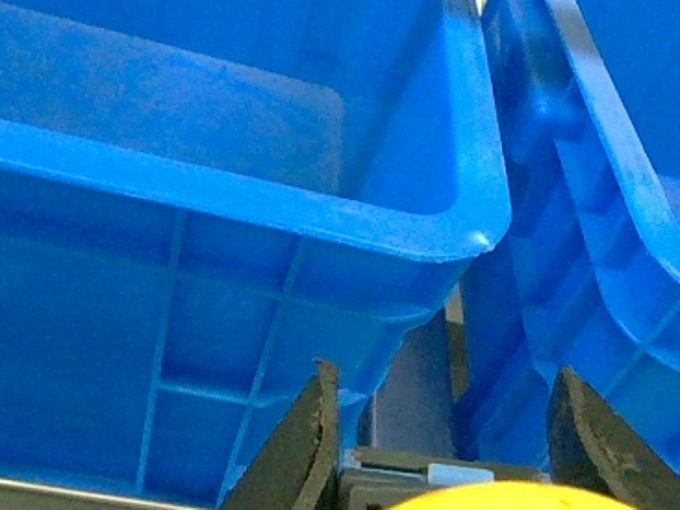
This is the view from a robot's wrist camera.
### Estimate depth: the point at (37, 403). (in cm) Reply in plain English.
Measured from the camera, the point at (37, 403) is 23.7 cm away.

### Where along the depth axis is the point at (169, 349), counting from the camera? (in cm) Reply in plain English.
From where the picture was taken, the point at (169, 349) is about 21.3 cm away.

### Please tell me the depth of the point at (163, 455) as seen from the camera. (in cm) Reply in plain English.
The point at (163, 455) lies at roughly 25.4 cm from the camera.

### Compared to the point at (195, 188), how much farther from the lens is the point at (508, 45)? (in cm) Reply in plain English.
The depth gap between the point at (195, 188) and the farther point at (508, 45) is 17.1 cm.

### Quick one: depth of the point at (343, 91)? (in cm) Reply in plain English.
The camera depth at the point at (343, 91) is 49.0 cm.

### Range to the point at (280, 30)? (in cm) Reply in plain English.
The z-distance from the camera to the point at (280, 30) is 47.4 cm.

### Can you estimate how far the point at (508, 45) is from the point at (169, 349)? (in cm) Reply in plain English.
The straight-line distance between the point at (169, 349) and the point at (508, 45) is 21.8 cm.

